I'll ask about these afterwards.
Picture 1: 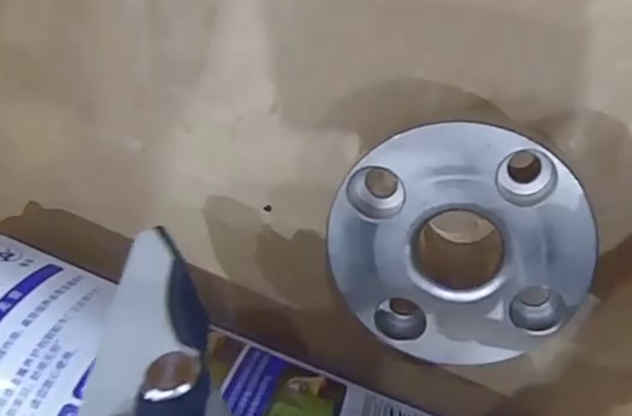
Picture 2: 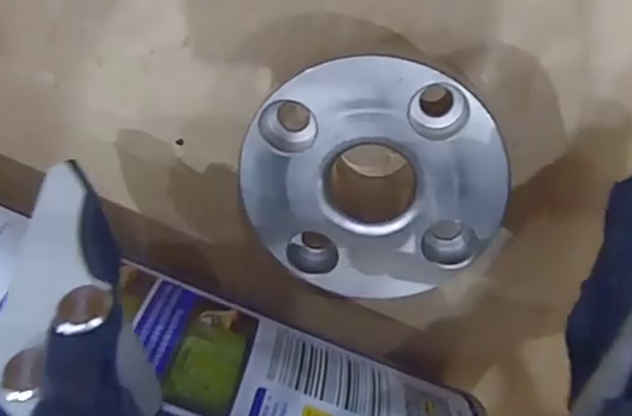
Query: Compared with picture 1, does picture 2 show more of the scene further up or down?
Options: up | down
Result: down
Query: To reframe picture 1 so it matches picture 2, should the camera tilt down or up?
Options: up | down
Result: down
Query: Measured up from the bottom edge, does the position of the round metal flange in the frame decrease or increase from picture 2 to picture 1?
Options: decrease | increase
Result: decrease
